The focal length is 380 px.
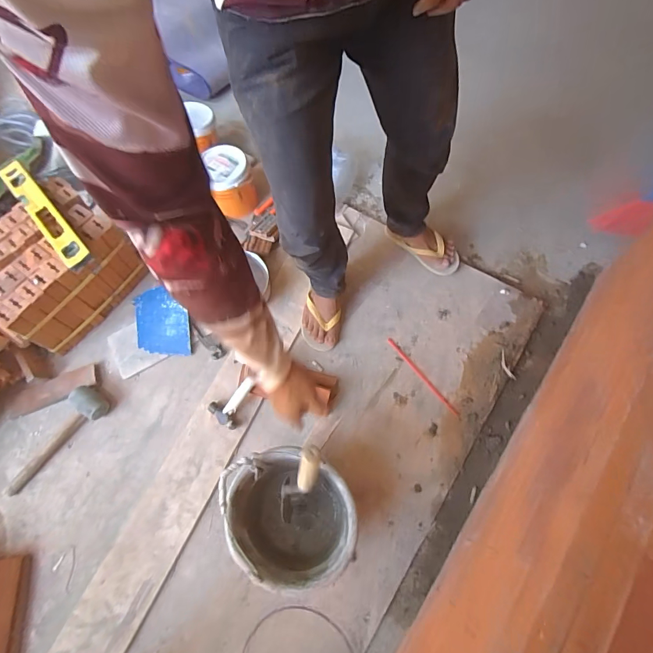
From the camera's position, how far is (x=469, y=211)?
4.111 ft

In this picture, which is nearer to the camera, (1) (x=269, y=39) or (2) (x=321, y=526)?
(1) (x=269, y=39)

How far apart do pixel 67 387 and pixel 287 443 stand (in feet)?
1.992

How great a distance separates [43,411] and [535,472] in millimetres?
1171

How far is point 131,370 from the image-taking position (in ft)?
3.393

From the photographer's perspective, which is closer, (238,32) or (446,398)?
(238,32)

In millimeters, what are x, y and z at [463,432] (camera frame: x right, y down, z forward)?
(338, 258, 947)

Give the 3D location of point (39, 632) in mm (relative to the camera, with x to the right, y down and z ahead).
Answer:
(-610, 651, 823)

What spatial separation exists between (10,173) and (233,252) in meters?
1.011

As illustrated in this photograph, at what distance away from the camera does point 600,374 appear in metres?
0.694

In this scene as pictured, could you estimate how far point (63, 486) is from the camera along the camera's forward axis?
3.096 ft

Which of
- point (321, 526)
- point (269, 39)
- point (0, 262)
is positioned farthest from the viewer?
point (0, 262)

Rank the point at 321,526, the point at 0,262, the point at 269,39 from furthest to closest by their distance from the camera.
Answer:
the point at 0,262 > the point at 321,526 > the point at 269,39

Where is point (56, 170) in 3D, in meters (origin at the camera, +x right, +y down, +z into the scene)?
(-0.898, -0.521, 1.233)

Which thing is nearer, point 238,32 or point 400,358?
point 238,32

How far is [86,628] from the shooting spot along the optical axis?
813 mm

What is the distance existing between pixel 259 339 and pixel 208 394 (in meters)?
0.610

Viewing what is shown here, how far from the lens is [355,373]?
102.2cm

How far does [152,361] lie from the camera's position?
41.37 inches

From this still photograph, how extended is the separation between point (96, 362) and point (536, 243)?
133.3cm

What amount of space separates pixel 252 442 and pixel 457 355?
1.907 feet

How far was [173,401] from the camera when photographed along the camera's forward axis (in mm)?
1010

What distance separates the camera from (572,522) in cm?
49.6
